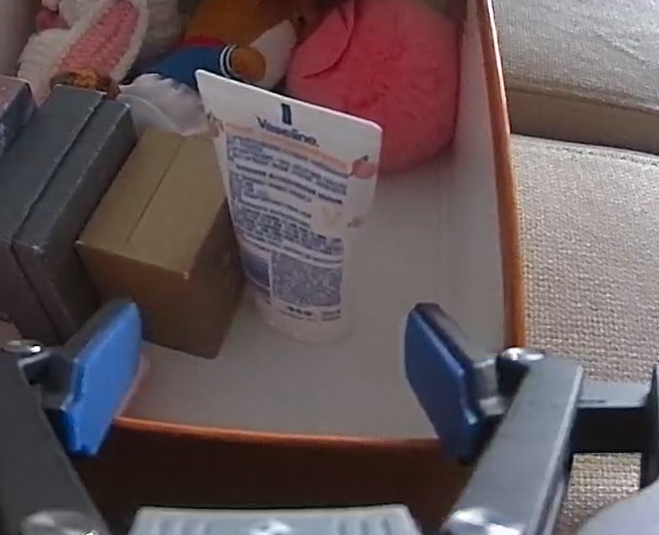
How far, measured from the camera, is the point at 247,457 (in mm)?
143

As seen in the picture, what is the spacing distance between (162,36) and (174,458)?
0.230 m

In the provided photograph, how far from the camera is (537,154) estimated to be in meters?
0.358

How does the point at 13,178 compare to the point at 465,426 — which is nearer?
the point at 465,426

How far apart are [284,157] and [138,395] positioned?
11.1 centimetres

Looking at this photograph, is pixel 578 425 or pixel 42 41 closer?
pixel 578 425

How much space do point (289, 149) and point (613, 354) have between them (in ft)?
0.536

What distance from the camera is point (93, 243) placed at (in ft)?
0.764

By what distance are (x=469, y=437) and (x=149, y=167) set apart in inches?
7.41

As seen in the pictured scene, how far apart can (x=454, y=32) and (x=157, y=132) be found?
0.436ft

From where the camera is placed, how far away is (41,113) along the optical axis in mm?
247

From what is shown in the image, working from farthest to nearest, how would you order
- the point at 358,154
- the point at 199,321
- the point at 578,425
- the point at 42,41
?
the point at 42,41, the point at 199,321, the point at 358,154, the point at 578,425

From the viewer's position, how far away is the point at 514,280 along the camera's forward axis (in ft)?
0.545

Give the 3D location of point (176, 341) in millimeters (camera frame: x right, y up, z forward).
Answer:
(-57, -29, 269)

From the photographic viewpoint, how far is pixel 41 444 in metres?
0.073

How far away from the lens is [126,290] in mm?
246

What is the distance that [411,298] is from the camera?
0.289 meters

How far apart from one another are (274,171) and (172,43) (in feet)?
0.469

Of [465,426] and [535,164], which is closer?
[465,426]

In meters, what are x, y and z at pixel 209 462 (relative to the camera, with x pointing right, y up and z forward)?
(-0.024, -0.041, 0.146)

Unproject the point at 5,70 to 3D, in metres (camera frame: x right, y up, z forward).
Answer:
(-0.153, 0.090, 0.309)

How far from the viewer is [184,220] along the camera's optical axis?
0.242m

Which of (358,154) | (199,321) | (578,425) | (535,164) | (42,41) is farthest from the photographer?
(535,164)
